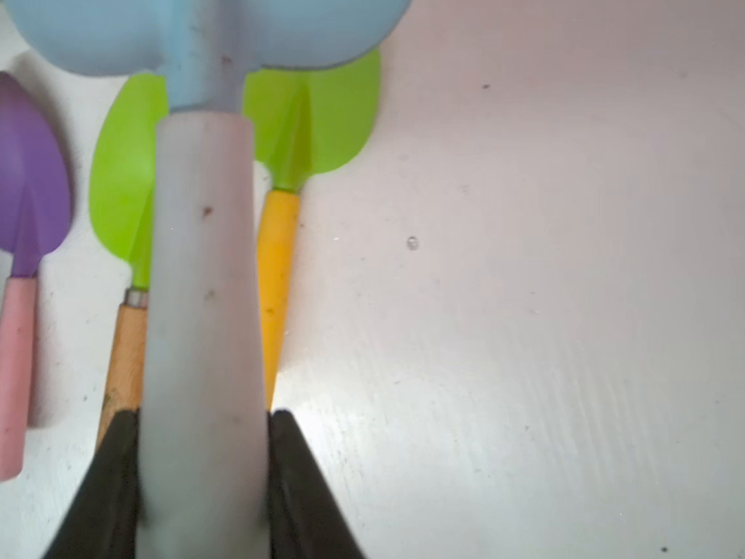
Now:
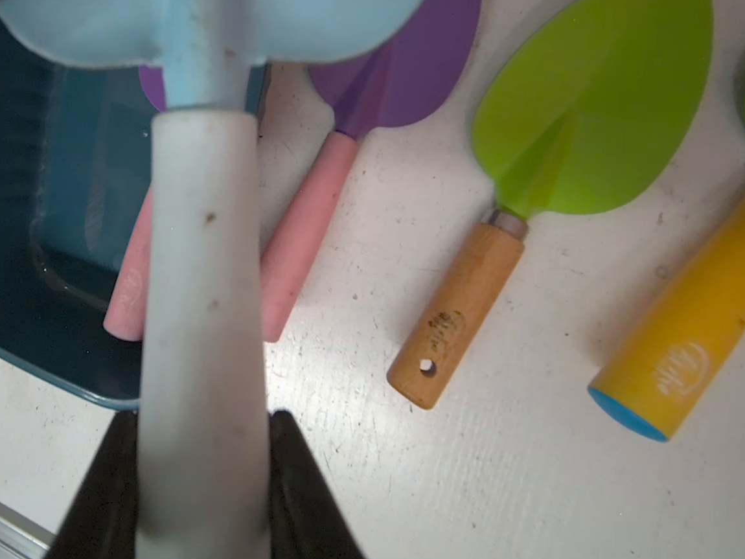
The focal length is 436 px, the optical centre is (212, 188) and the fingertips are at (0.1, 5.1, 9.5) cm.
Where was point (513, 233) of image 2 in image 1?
[137, 306]
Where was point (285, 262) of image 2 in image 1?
out of view
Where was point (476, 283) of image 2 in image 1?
[120, 358]
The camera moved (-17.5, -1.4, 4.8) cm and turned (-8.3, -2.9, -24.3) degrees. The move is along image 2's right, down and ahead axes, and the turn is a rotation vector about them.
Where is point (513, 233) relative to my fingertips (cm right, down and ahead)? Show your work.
Match in image 1: (137, 306)
Lens distortion: small
Without the rotation = (137, 306) rotated by (8.3, 2.9, 24.3) degrees = (133, 206)
Parallax in x = 133 - 513 = -380 px
Pixels from centre = 133 - 212 = -79 px
Depth = (focal length * move right - pixels from centre * move ahead) / parallax = (436 * (-17.5) - (-79) * 4.8) / (-380) = (-7630 - (-379.2)) / (-380) = -7250.8 / (-380) = 19.1 cm
Right of the camera: about 13.2 cm
Down from the camera: about 1.8 cm
From the fingertips = (right, down, depth) - fingertips = (13.2, 1.8, 19.1) - (0.1, 5.1, 9.5) = (13.1, -3.3, 9.6) cm
Would closing now pinch that exact spot? no
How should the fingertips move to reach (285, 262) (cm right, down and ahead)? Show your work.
Match in image 1: out of view, so can't triangulate
Depth: about 21.5 cm
Right of the camera: about 3.6 cm
Down from the camera: about 3.4 cm
From the fingertips = (right, down, depth) - fingertips = (3.6, 3.4, 21.5) - (0.1, 5.1, 9.5) = (3.5, -1.7, 12.0) cm
Would closing now pinch that exact spot? no
